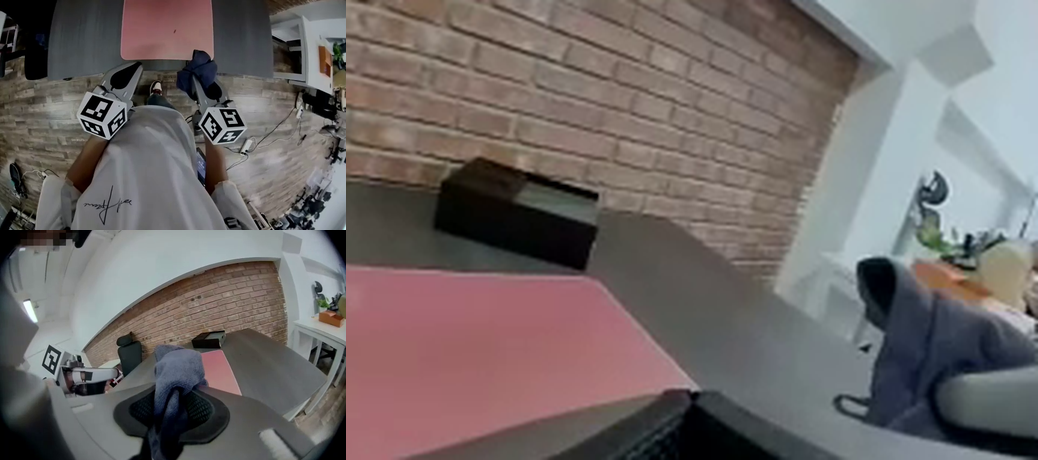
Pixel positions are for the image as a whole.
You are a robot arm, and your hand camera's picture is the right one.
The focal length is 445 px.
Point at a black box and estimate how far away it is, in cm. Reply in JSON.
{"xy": [516, 209], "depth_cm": 64.9}
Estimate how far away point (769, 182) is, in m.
1.39
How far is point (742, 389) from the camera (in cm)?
51.3
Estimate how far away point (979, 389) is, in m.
0.16
